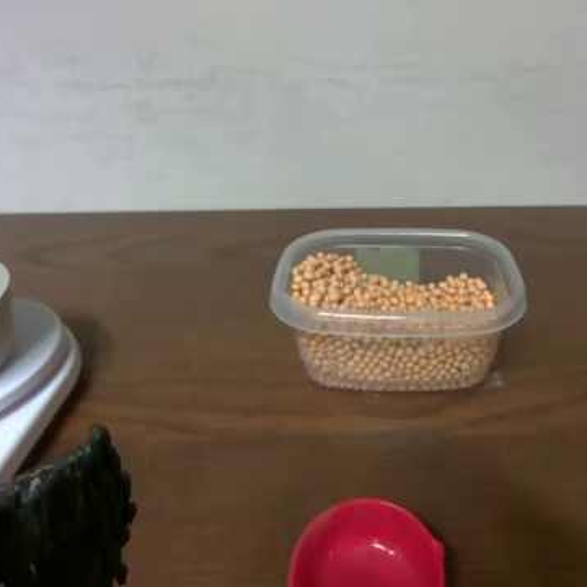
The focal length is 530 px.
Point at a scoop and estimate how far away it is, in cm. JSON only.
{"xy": [367, 547], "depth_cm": 23.4}
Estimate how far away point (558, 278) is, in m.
0.478
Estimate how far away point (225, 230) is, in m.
0.567
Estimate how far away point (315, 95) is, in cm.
55.3
